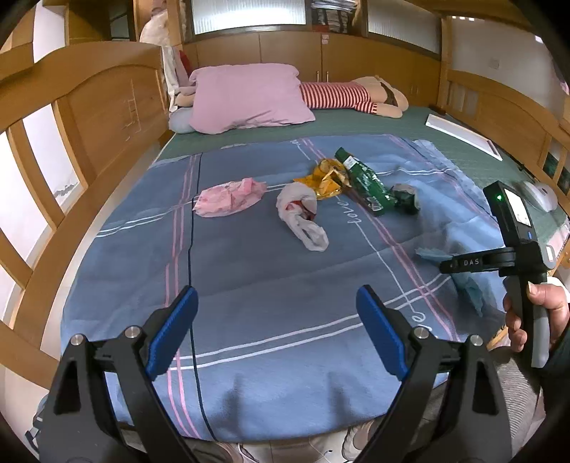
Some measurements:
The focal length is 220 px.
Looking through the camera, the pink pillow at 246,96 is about 75.6 centimeters away.
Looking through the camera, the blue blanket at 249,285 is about 28.9 centimeters away.
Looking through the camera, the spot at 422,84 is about 113.8 centimeters away.
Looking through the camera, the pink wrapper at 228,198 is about 36.9 centimeters away.
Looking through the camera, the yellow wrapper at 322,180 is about 37.4 centimeters away.
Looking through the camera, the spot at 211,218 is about 39.4 centimeters away.
